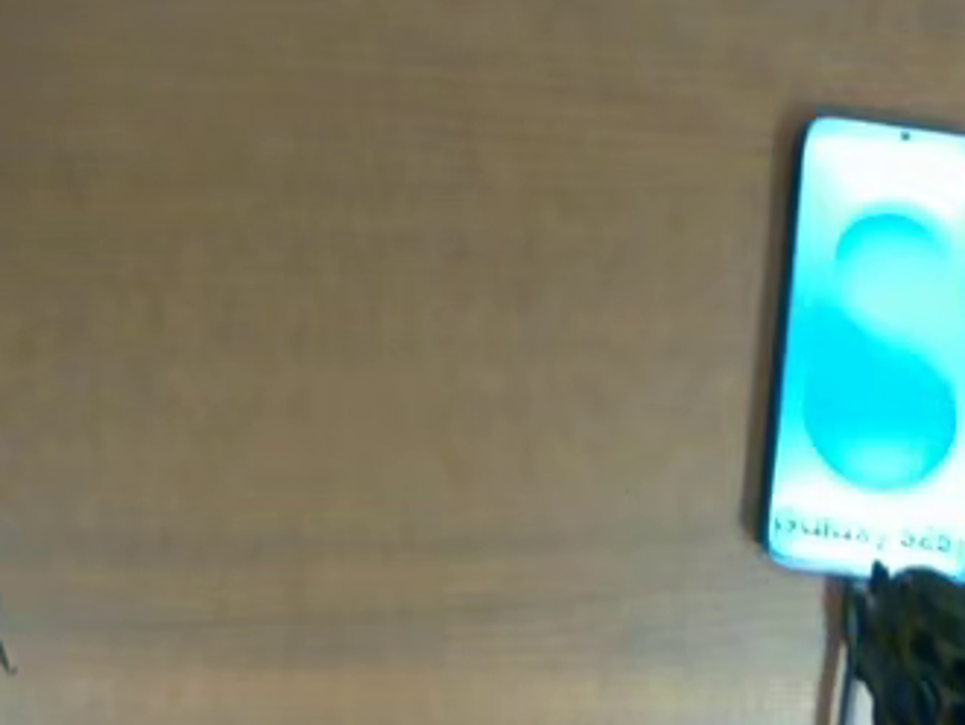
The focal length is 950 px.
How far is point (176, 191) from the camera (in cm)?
34.1
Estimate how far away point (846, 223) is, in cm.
34.3
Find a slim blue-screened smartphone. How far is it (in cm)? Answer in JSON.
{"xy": [887, 299], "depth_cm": 34.0}
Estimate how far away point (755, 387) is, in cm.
34.3
